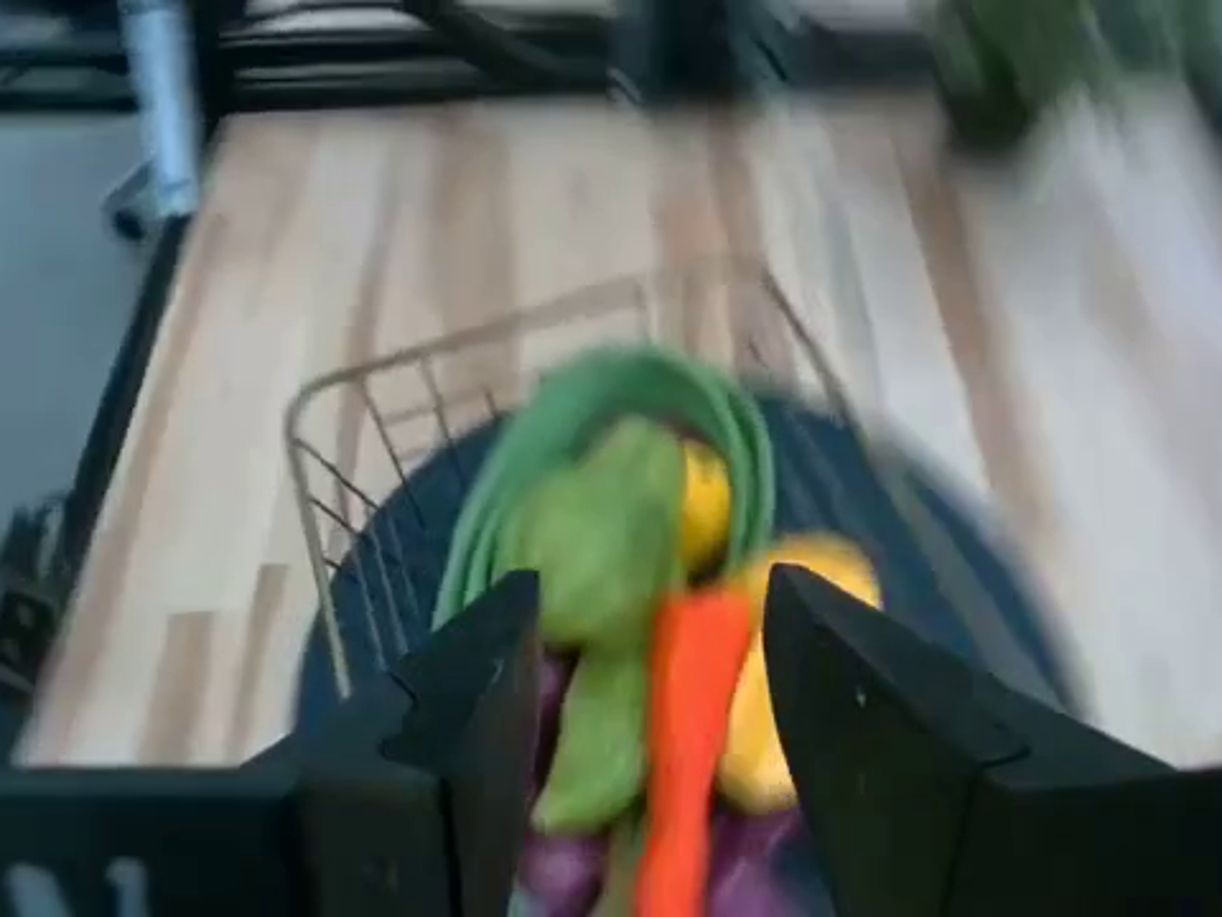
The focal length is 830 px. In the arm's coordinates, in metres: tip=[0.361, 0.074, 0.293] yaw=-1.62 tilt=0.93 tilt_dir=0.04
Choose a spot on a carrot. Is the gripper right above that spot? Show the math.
Carrot: pixel (703, 622)
Spot straight below the gripper: (675, 843)
Offset right in the picture ≈ 0.015 m
Offset up in the picture ≈ 0.070 m
Picture right, in the arm's axes = (cos(yaw), sin(yaw)) = (cos(-1.62), sin(-1.62)) = (-0.049, -0.999)
Picture up, in the arm's axes = (-sin(yaw), cos(yaw)) = (0.999, -0.049)
Move = offset right * picture right + offset up * picture up = 0.015 * (-0.049, -0.999) + 0.070 * (0.999, -0.049) = (0.069, -0.018) m
Target = tip + move = (0.361, 0.074) + (0.069, -0.018) = (0.430, 0.056) m
Length of the move = sqrt(0.069^2 + (-0.018)^2) = 0.071 m
Lined up (within 0.02 m)? 0.071 >= 0.02, so no
